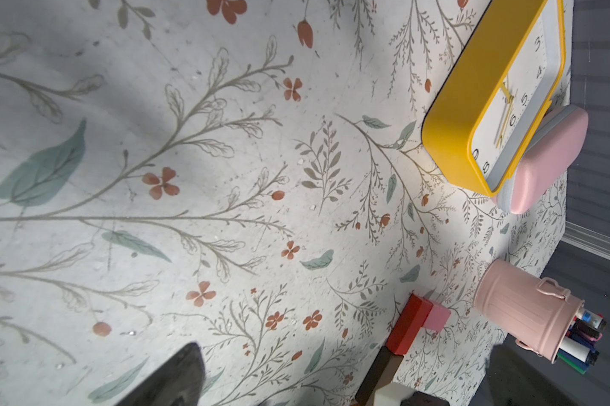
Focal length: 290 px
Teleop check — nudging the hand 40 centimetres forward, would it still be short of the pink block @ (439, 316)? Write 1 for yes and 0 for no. 0
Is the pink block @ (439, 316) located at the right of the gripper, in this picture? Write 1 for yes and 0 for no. 1
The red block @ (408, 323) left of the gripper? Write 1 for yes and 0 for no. 0
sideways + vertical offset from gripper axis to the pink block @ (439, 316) 107 millimetres right; 181 millimetres down
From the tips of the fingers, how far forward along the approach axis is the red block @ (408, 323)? 150 millimetres
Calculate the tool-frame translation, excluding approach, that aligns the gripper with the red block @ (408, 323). 64 millimetres right; 159 millimetres down
